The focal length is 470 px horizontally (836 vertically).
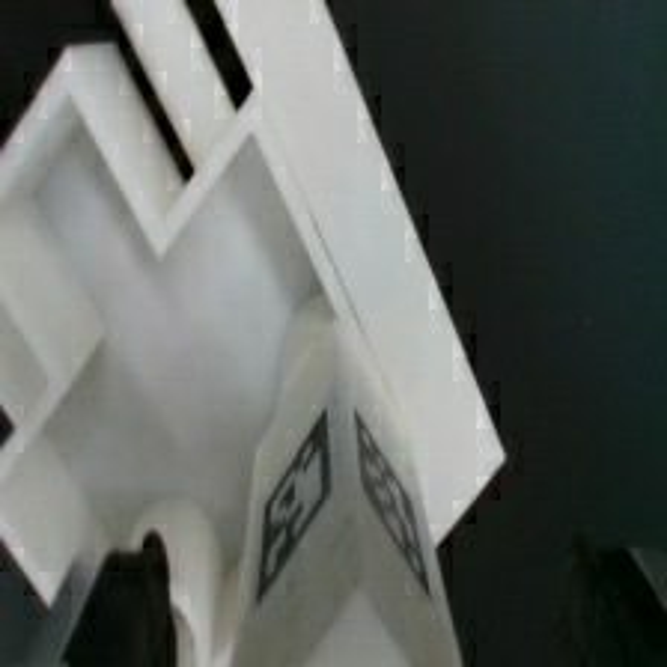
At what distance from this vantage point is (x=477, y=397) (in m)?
0.137

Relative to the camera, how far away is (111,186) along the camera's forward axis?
0.144 metres

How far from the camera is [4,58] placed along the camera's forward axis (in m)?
0.136

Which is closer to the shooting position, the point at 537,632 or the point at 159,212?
the point at 159,212

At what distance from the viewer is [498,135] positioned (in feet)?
0.494

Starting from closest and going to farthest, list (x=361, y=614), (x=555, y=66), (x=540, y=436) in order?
(x=361, y=614) < (x=555, y=66) < (x=540, y=436)

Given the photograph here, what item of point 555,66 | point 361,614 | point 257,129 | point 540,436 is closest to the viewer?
point 361,614

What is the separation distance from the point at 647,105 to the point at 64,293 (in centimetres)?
18.5

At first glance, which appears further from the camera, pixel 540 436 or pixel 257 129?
pixel 540 436

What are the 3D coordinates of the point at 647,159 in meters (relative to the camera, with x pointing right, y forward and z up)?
(0.102, 0.156, 0.031)

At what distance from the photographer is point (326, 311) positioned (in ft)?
0.465

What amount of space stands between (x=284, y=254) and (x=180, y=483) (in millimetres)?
59

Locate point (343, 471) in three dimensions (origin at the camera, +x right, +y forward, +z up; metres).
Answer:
(0.001, 0.087, -0.015)

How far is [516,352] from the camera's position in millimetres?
165

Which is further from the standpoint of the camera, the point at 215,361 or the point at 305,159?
the point at 215,361

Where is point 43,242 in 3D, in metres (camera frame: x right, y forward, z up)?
(-0.087, 0.139, 0.014)

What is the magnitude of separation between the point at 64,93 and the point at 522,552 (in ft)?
0.566

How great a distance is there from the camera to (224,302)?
0.502ft

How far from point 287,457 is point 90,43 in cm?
9.1

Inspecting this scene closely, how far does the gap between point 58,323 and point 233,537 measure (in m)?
0.070

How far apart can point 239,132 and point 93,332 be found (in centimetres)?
6.4

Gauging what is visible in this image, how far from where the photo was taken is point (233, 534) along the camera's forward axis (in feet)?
0.554

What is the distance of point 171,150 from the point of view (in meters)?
0.145
